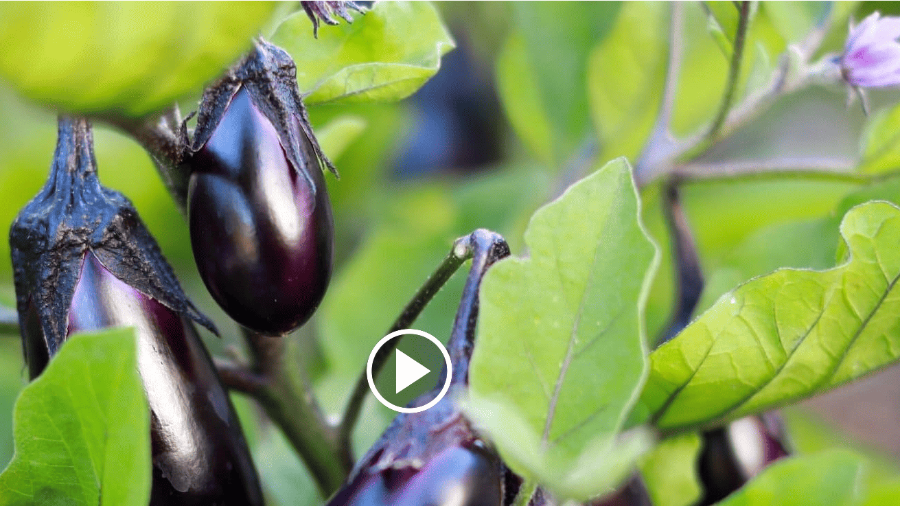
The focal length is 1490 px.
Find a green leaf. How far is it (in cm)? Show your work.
Position in the image: (567, 325)
Edges: (531, 472), (612, 161)
Apparent size = √((612 − 531)² + (472 − 161)²) = 321 px
Physical size ≈ 7.2 cm
Depth = focal length × physical size / apparent size = 1490 × 7.2 / 321 = 33.4 cm
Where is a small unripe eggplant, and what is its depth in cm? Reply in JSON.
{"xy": [177, 371], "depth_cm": 36.8}
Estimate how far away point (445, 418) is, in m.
0.34
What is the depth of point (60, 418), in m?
0.34
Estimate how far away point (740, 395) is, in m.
0.40
